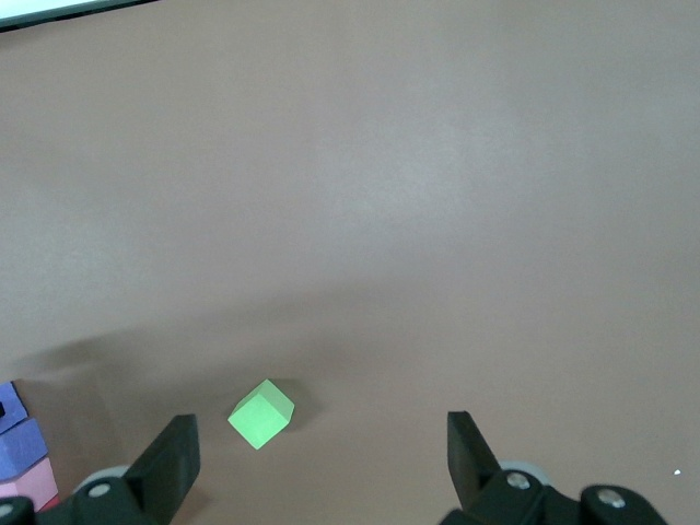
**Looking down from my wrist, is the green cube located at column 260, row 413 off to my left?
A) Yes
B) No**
A

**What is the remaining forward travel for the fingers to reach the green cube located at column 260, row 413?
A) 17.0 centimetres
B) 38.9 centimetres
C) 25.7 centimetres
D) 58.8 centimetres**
B

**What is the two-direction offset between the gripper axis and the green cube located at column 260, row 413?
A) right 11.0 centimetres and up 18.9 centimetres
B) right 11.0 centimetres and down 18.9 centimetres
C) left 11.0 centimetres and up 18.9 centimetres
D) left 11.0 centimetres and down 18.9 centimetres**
D

